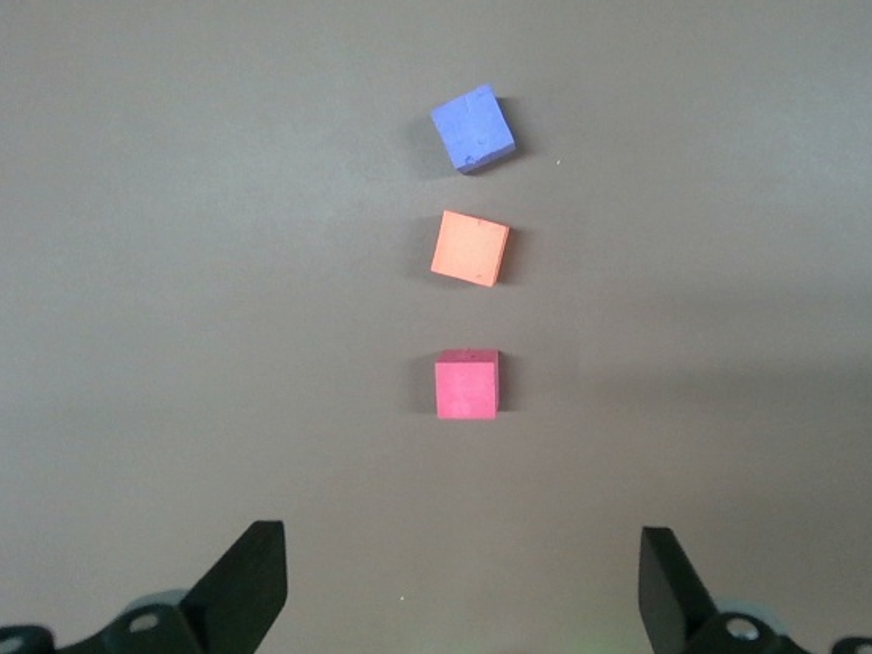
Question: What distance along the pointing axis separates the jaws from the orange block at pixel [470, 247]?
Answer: 432 mm

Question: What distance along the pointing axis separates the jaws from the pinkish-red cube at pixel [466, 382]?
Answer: 439 mm

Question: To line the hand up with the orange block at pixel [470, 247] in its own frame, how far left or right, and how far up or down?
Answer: left: 20 mm, up: 107 mm

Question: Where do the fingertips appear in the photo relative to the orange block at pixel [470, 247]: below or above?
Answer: below

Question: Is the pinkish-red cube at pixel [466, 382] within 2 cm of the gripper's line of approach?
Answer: no

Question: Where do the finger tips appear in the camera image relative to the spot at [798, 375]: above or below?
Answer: below

